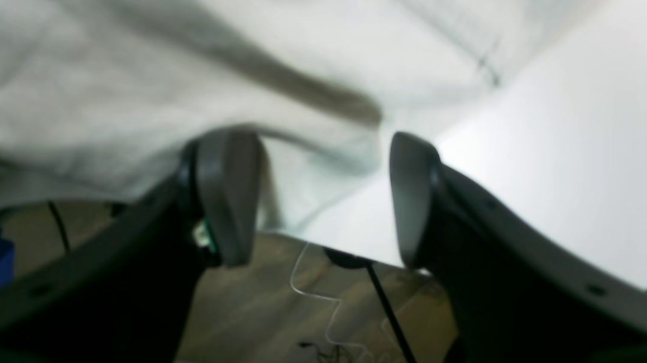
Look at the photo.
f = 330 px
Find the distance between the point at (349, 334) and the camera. about 110.1cm
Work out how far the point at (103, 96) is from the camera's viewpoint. about 9.4cm
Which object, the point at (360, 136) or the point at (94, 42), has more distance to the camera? the point at (360, 136)
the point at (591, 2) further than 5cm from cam yes
